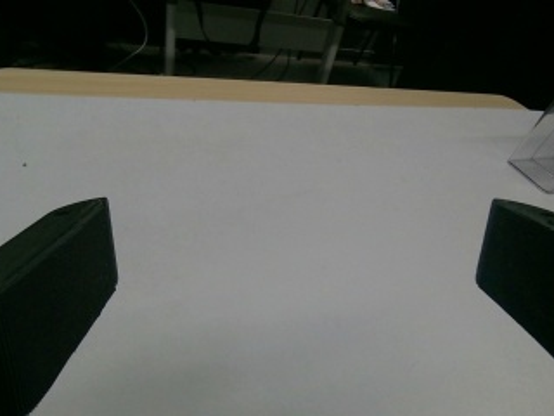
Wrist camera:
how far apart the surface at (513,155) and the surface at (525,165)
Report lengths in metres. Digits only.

0.018

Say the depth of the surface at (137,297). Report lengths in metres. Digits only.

0.215

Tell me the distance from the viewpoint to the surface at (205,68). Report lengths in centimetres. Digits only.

193.4

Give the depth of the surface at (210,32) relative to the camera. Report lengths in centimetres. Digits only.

134.2

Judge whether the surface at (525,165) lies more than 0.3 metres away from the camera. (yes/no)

yes

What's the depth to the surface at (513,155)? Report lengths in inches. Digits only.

17.5

